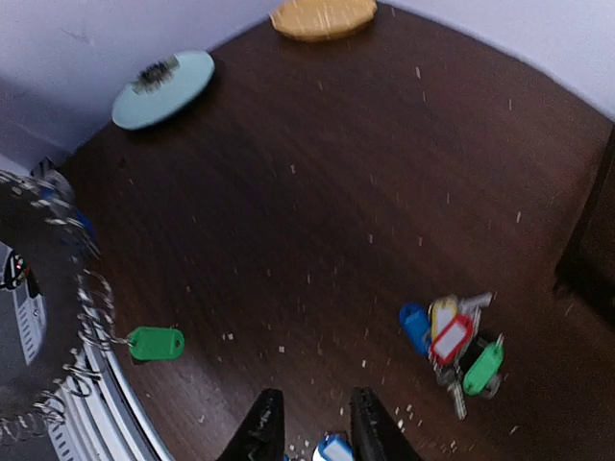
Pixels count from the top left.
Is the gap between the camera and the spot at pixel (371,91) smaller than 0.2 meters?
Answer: No.
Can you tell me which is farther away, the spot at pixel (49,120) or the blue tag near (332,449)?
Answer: The spot at pixel (49,120).
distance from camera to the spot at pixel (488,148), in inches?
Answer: 13.3 inches.
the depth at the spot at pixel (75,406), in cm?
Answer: 26.4 centimeters.
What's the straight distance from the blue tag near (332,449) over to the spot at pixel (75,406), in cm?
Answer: 28.9 centimeters.
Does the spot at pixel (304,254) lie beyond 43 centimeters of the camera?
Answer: No.
